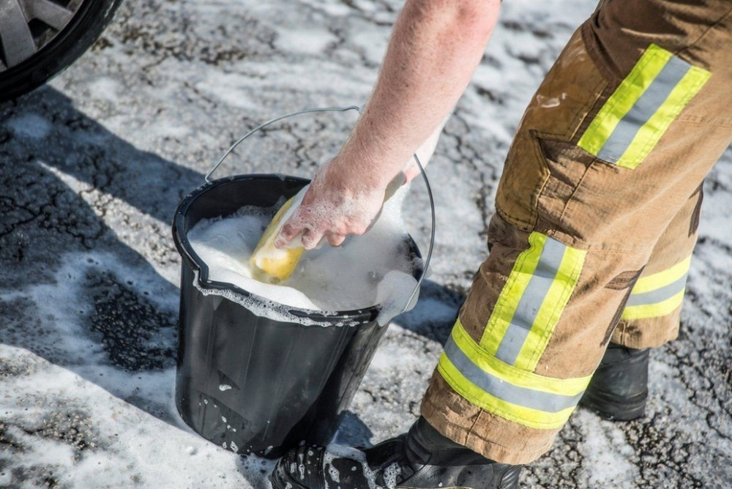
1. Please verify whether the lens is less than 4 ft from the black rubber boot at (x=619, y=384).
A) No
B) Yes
A)
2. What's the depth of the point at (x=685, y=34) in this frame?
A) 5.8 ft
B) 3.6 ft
B)
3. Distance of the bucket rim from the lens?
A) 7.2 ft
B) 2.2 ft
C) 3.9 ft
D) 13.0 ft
C)
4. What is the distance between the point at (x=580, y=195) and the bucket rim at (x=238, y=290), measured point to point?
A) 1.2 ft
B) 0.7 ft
A)
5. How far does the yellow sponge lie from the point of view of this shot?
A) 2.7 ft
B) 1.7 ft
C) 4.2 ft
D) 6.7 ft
C)
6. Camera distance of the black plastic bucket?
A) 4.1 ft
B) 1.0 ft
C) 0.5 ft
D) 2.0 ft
A)
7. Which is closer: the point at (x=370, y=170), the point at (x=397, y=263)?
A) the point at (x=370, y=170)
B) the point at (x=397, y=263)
A)
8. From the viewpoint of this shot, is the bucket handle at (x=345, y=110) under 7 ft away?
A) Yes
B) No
A)
